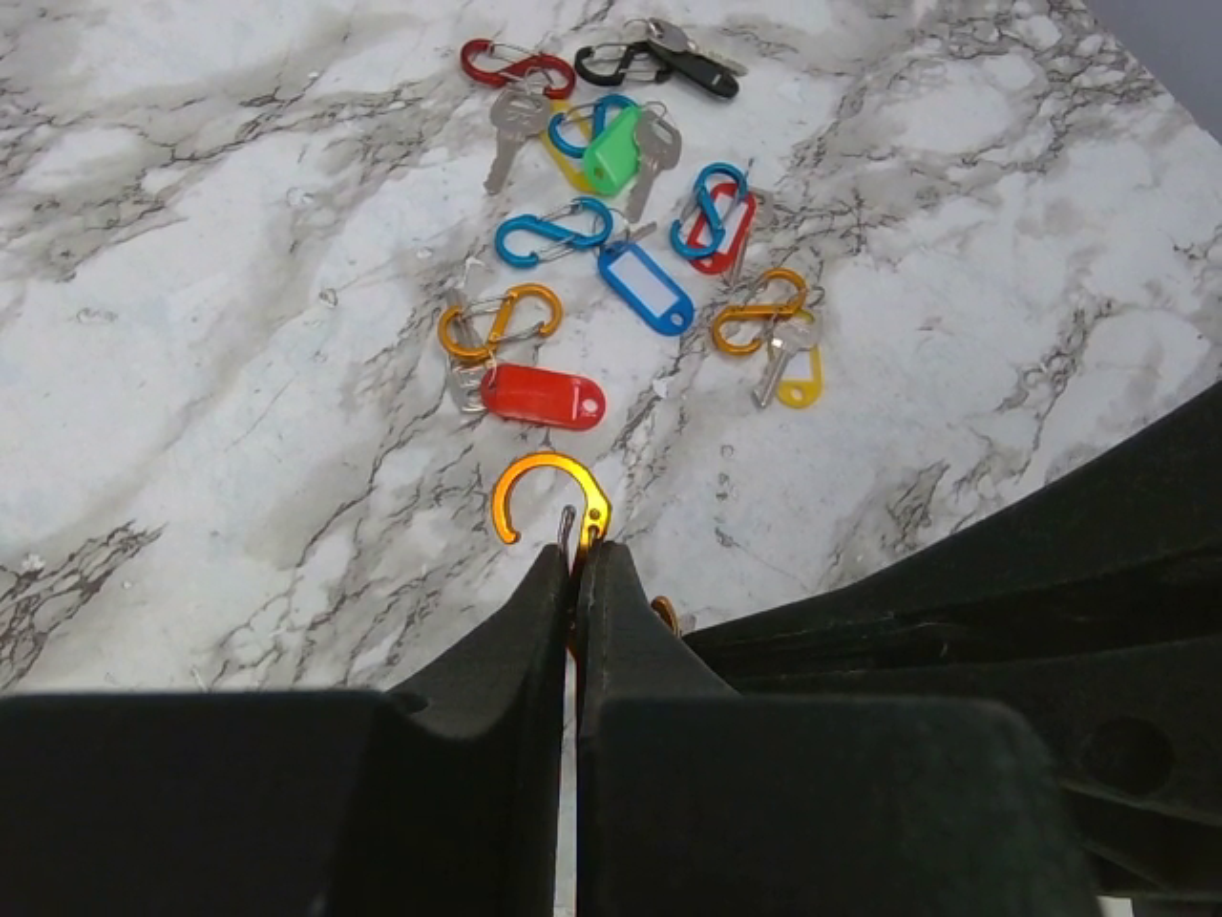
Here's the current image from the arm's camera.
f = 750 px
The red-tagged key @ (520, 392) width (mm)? 21 millimetres
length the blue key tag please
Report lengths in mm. 48 millimetres
